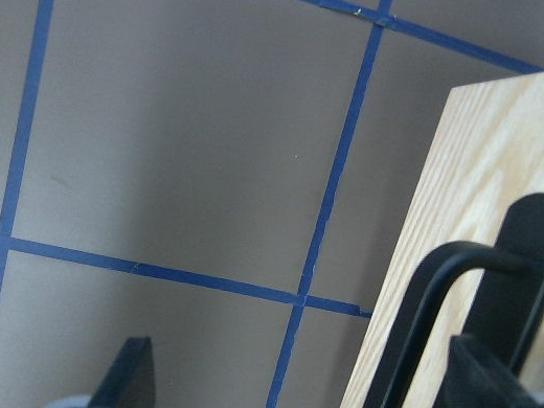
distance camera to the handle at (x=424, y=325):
14.5 centimetres
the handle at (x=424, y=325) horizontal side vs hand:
right
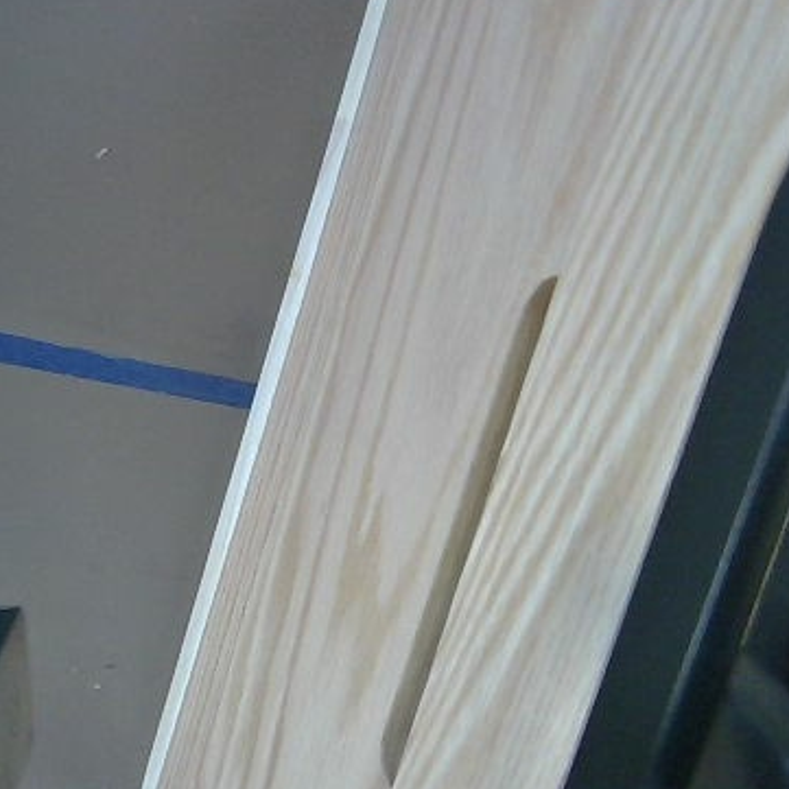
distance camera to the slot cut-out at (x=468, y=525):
23.3 centimetres
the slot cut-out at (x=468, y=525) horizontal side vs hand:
right
